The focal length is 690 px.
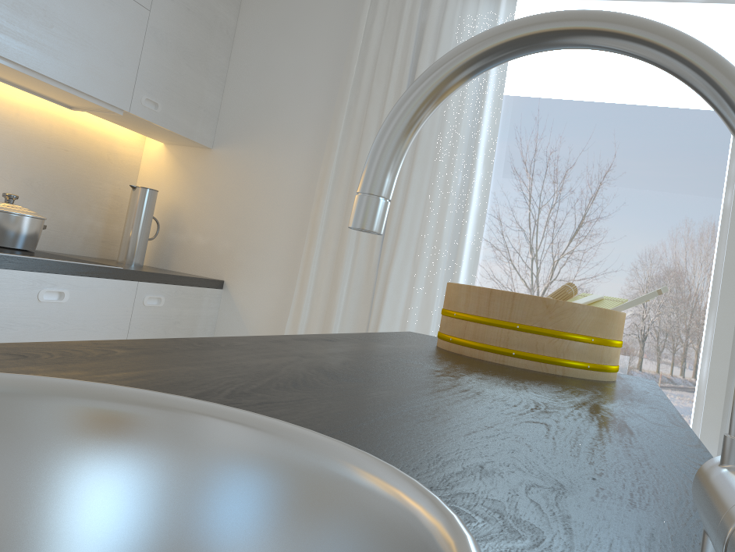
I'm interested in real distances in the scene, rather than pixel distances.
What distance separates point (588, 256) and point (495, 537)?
8.41 feet

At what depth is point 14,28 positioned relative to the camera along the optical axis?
216 centimetres

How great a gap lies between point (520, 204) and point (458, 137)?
38 centimetres

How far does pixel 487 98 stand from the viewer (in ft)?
9.07

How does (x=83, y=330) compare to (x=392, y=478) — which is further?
(x=83, y=330)

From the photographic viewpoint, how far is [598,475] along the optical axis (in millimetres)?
500

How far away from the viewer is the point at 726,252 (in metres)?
2.55

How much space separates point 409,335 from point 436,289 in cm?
110

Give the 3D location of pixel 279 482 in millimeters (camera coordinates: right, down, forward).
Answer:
(-56, 132, 452)

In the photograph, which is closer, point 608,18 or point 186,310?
point 608,18

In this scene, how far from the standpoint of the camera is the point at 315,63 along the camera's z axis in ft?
10.2

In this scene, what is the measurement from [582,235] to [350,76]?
3.91ft

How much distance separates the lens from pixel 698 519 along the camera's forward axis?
43 cm

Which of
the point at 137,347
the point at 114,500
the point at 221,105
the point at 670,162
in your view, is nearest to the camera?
the point at 114,500

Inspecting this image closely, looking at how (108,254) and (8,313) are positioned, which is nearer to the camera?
(8,313)

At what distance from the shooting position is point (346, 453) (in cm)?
43

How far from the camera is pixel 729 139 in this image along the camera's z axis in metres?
2.60

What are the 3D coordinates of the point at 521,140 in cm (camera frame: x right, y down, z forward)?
(65, -57, 287)

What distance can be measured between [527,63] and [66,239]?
84.2 inches

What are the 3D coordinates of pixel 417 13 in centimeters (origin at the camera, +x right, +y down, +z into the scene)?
(21, -112, 289)

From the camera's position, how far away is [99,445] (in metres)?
0.48

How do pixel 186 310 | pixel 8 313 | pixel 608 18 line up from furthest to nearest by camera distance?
pixel 186 310 → pixel 8 313 → pixel 608 18

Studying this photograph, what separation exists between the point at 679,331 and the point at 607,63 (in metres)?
1.11
